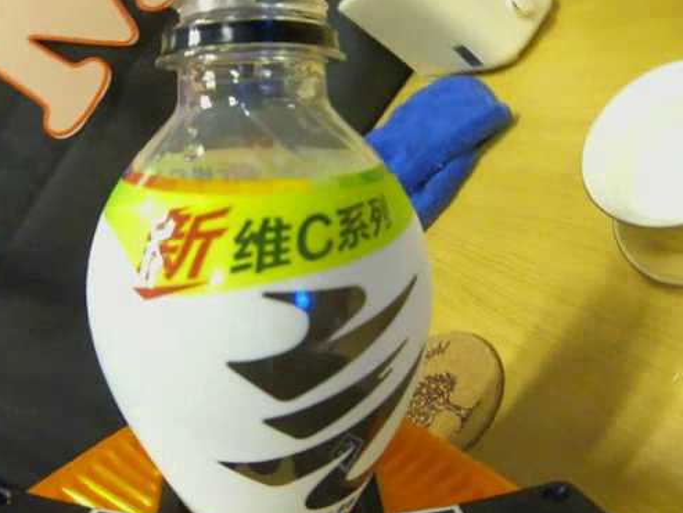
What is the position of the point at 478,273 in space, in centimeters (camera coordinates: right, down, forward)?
(9.5, 1.5, 29.8)

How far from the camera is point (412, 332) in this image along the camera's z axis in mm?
79

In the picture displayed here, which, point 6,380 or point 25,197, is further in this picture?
point 6,380

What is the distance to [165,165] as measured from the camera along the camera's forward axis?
0.227 feet

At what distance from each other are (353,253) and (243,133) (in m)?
0.030

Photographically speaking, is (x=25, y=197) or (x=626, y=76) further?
(x=25, y=197)

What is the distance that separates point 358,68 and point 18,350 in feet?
2.589

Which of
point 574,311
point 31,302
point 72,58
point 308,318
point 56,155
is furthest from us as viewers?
point 31,302

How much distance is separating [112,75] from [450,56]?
44.6cm

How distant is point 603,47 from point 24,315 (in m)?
0.878

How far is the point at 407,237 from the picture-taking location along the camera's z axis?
0.079m

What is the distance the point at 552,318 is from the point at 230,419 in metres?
0.205

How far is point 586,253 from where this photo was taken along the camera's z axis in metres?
0.227

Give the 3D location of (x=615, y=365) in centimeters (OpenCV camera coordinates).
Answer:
(12.8, 5.9, 17.2)

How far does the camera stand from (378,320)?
0.237 feet

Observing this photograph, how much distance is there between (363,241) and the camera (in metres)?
0.070

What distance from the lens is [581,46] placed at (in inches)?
12.90

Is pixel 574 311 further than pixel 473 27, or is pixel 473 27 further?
pixel 473 27

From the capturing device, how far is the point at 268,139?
0.071 metres

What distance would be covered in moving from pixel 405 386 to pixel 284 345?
0.031 meters

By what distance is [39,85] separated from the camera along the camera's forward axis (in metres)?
0.459

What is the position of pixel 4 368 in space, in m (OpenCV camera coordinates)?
(-0.589, 0.250, 0.608)

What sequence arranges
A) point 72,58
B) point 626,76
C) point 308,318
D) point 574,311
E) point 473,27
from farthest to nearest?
point 72,58 → point 473,27 → point 626,76 → point 574,311 → point 308,318
